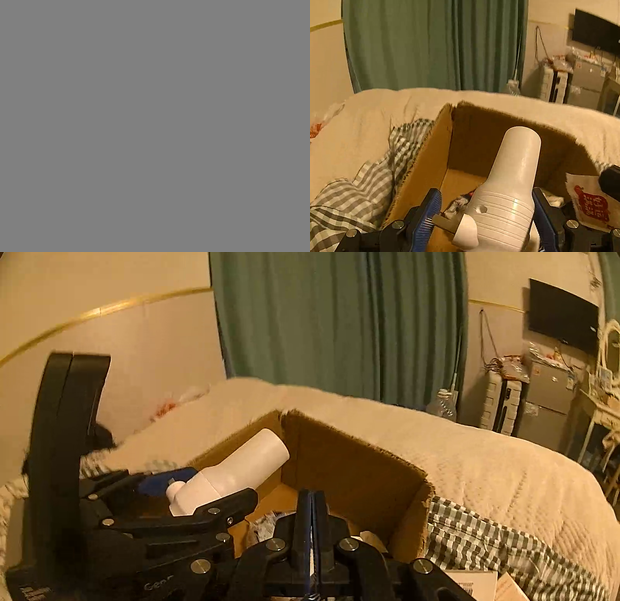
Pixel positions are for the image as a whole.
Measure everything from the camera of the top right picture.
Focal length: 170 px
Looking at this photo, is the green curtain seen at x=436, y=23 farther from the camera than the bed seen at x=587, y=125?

yes

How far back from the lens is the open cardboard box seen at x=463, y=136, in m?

about 0.28 m

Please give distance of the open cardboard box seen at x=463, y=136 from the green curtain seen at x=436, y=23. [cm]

about 179 cm

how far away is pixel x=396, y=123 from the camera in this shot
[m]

about 0.47 m

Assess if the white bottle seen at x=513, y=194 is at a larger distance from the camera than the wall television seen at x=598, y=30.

no

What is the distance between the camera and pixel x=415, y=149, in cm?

about 35 cm

